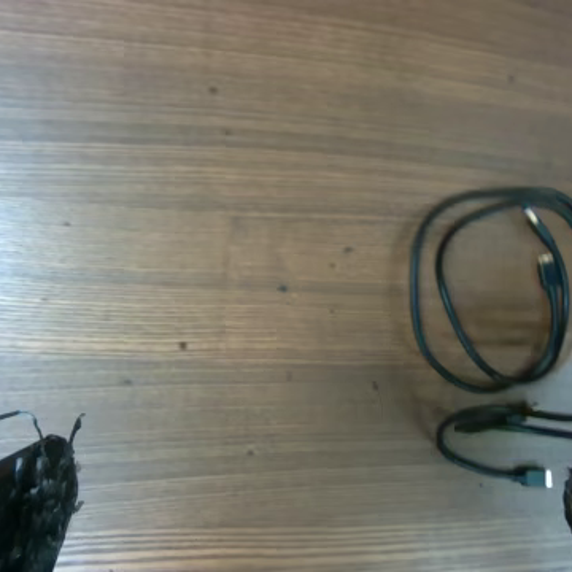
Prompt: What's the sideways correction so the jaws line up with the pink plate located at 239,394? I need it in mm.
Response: Pink plate not found

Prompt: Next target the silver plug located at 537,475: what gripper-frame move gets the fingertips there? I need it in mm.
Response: Right 172 mm, down 252 mm, forward 239 mm

